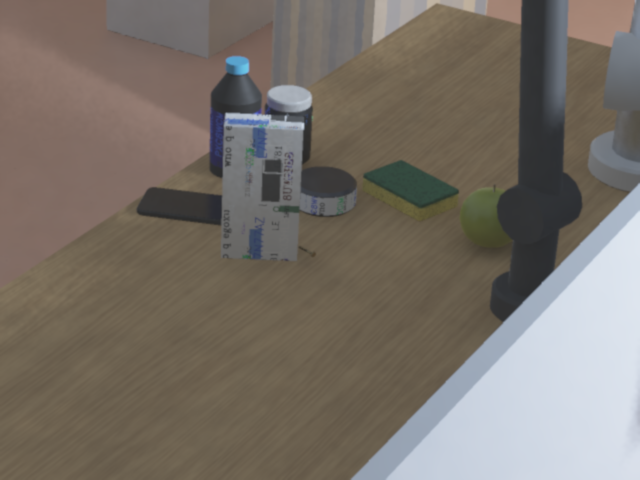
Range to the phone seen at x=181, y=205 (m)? 2.28 m.
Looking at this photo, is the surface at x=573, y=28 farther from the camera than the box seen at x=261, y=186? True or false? True.
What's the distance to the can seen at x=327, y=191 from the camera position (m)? 2.28 m.
